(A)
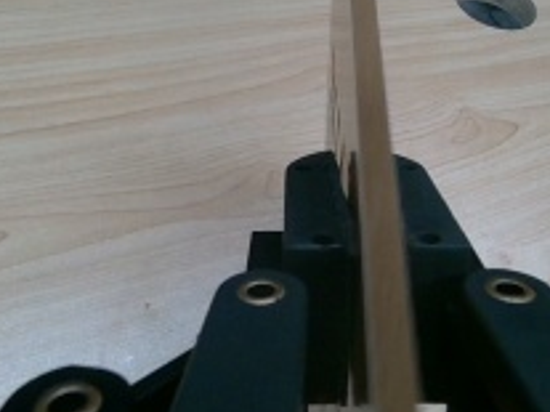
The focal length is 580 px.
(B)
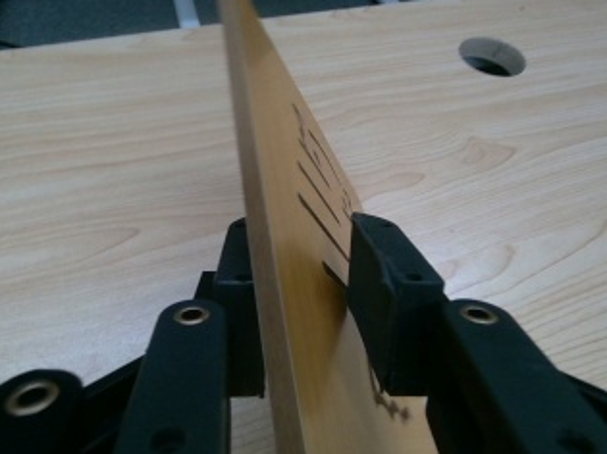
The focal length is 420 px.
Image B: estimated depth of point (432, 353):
0.078 m
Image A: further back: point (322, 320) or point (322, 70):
Point (322, 70)
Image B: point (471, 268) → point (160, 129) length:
0.190 m
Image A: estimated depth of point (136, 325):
0.202 m
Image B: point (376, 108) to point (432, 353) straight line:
0.226 m
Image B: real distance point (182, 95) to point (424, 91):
0.164 m
